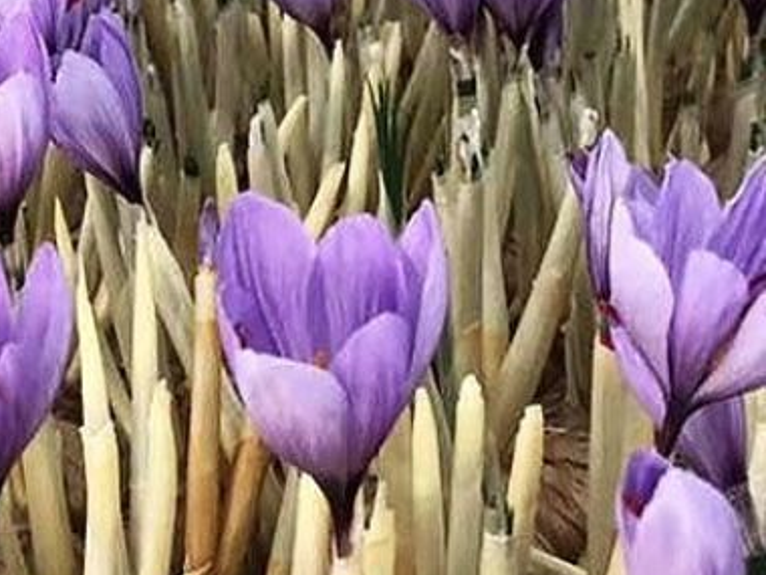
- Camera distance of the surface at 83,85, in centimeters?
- Estimated at 58.8 centimeters.
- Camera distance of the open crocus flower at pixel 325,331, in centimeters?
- Estimated at 46.4 centimeters.
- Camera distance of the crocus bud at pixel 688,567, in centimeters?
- Estimated at 41.8 centimeters.
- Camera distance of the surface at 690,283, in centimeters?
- Estimated at 45.5 centimeters.
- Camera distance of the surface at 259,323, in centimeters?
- Estimated at 46.5 centimeters.
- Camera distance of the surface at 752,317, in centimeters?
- Estimated at 45.3 centimeters.
